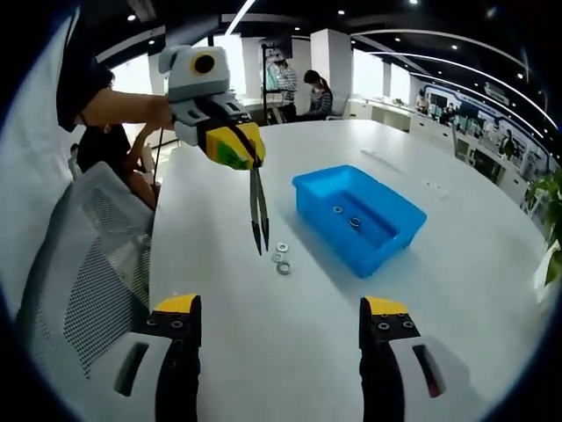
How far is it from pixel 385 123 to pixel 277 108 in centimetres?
197.0

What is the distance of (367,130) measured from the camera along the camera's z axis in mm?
758

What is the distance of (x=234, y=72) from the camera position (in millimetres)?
2989

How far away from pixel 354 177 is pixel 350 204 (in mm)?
49

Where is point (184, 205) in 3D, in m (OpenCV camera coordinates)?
(-0.186, -0.020, 0.323)

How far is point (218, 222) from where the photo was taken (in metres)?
0.280

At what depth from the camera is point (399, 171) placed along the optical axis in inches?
16.18

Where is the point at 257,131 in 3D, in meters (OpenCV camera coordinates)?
(-0.022, -0.077, 0.157)

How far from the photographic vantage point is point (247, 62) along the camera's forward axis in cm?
296.0

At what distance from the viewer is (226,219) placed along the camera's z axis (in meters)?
0.286

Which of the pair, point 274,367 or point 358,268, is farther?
point 358,268

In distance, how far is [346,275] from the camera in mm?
198

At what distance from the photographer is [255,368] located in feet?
0.400

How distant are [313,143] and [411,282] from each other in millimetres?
503

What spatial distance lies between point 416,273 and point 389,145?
22.98 inches

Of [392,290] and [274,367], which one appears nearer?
[274,367]

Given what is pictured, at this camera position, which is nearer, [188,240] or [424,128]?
[188,240]

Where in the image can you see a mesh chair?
(97, 254)
